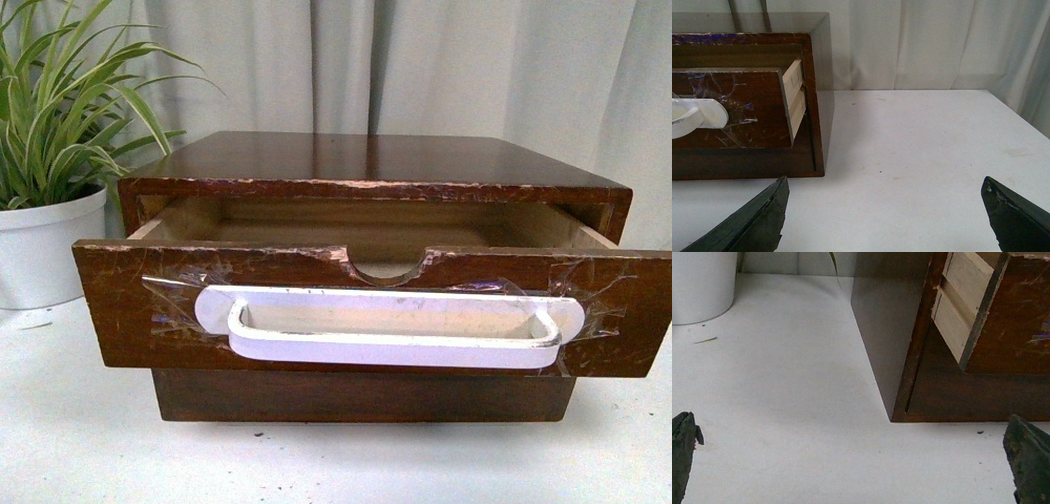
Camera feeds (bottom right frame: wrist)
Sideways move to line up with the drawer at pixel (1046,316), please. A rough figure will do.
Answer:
right by 5 inches
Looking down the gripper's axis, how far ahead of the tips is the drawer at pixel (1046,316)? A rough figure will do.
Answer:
about 5 inches
